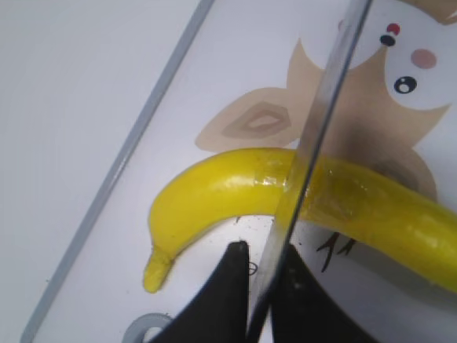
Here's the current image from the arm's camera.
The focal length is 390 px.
[INFO] L/R of the banana at (377, 209) w.r.t. gripper: Right.
[INFO] gripper approach distance the banana at (377, 209): 2 in.
